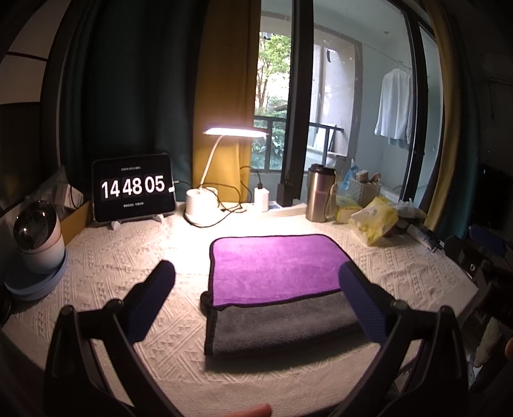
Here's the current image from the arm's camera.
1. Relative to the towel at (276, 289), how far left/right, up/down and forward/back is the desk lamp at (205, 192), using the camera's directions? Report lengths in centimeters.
18 cm left, then 18 cm up, then 23 cm forward
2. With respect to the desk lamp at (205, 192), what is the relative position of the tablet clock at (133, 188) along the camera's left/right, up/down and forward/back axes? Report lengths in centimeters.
20 cm left, then 1 cm up, then 7 cm back
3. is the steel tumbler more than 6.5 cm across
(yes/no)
yes
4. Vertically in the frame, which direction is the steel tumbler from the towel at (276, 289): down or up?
up
